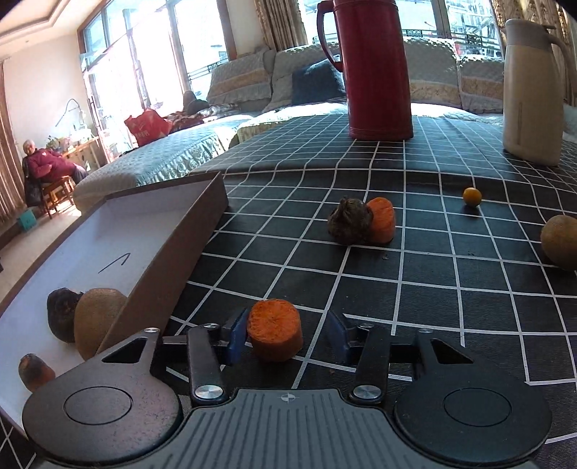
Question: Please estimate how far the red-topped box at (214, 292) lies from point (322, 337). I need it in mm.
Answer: I can't see the red-topped box here.

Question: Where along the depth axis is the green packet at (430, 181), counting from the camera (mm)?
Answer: I'd need a view that shows the green packet, and this one doesn't.

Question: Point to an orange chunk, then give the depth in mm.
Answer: (275, 330), 125 millimetres

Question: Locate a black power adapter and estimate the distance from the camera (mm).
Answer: There isn't a black power adapter in this view.

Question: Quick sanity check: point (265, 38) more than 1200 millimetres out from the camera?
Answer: yes

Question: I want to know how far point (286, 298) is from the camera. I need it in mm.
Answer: Looks like 187 millimetres.

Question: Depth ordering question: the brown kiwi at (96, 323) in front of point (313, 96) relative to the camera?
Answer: yes

